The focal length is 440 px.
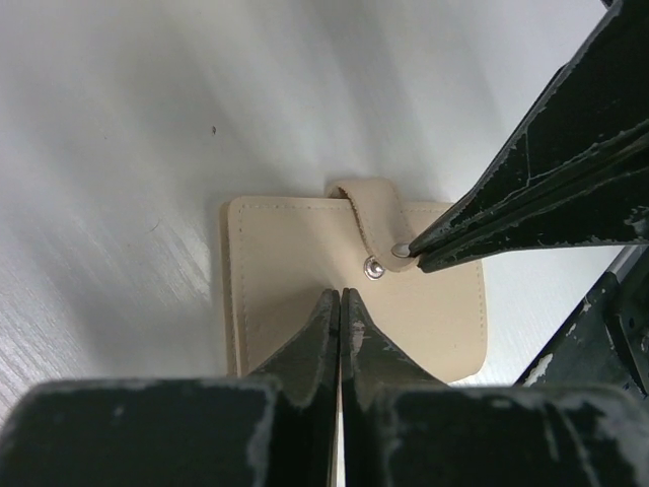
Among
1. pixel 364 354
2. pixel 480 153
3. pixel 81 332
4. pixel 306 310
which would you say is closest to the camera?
pixel 364 354

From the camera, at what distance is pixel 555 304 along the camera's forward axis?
0.23 meters

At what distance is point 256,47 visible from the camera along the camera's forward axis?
15.8 cm

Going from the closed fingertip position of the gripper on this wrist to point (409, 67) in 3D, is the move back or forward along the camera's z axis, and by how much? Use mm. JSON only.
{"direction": "forward", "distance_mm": 41}

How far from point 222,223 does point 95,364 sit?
57 millimetres

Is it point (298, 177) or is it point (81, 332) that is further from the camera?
point (298, 177)

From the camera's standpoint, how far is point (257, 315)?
14.3 cm

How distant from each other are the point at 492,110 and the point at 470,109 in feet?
0.05

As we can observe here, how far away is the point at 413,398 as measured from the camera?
0.106 ft

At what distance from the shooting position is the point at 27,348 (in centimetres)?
12.4

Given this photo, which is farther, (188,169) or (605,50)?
(188,169)

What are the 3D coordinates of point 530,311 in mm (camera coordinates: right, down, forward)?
(108, 36, 224)

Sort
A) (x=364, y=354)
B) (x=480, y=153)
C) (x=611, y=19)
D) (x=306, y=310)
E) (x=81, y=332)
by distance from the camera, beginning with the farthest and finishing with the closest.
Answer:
(x=480, y=153), (x=306, y=310), (x=81, y=332), (x=364, y=354), (x=611, y=19)

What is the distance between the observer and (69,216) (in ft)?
0.42

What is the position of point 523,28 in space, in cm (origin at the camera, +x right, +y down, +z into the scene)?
(10.7, -11.5, 22.9)

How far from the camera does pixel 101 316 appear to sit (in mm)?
132

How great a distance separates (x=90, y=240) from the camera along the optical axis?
13.2 centimetres

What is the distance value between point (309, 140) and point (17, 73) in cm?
9.0

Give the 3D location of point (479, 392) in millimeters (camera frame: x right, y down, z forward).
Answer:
(12, 11, 32)

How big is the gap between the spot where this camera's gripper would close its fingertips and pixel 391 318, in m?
0.03

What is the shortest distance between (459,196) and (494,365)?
0.09 metres

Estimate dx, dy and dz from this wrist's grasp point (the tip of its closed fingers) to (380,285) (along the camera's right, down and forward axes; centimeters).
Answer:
(1.5, -0.4, 1.2)

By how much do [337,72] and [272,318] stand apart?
0.323ft

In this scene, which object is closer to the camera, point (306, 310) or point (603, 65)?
point (603, 65)

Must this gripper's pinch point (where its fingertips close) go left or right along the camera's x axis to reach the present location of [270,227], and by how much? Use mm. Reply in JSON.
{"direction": "left", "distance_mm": 23}

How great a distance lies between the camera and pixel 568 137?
0.08 metres

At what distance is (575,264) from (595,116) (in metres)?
0.20
